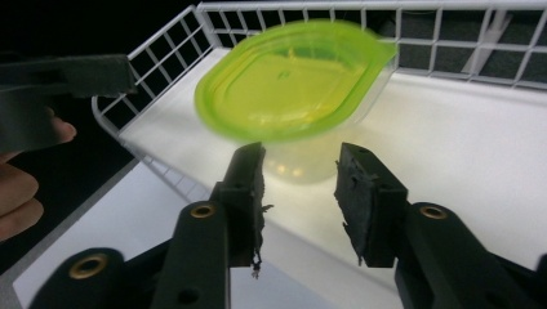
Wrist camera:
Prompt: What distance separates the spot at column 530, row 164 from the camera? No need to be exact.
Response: 15 centimetres or so.

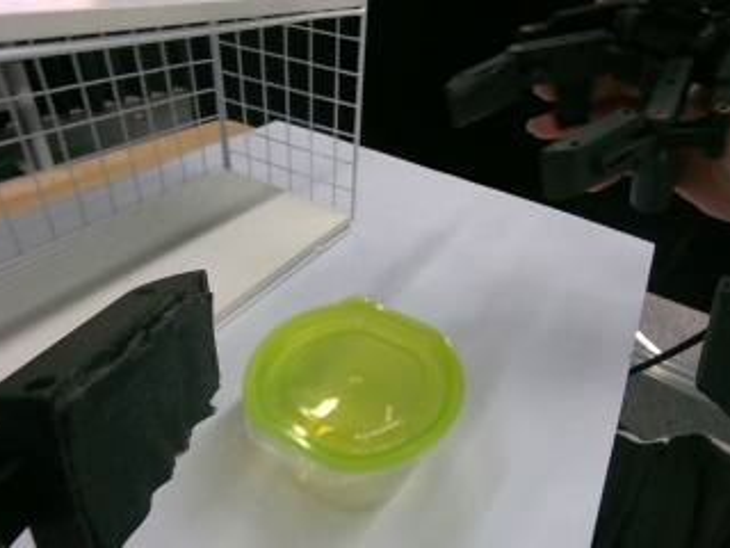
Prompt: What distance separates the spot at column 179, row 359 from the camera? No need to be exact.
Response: 8 centimetres or so.

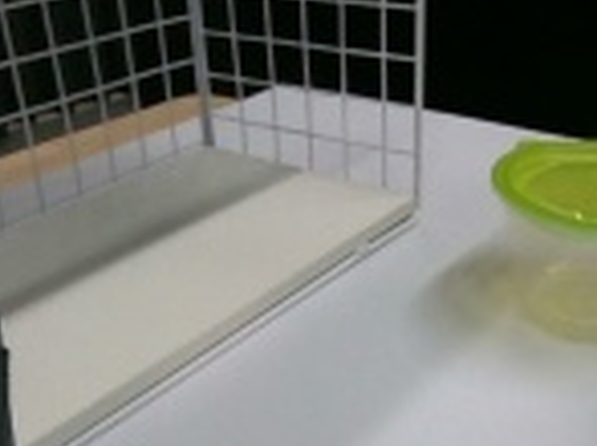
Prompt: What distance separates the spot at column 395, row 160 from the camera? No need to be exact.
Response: 58 centimetres or so.

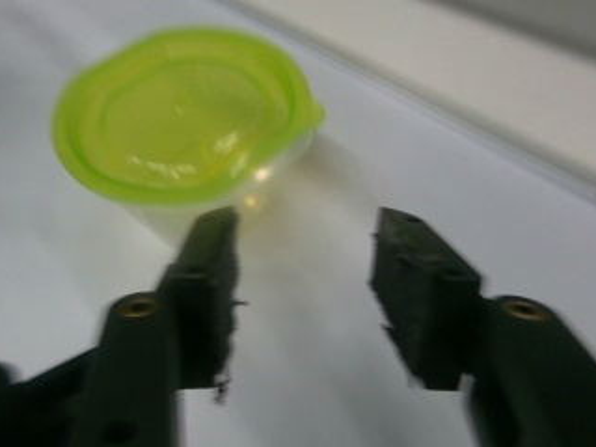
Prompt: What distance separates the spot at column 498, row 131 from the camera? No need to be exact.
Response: 23 centimetres or so.

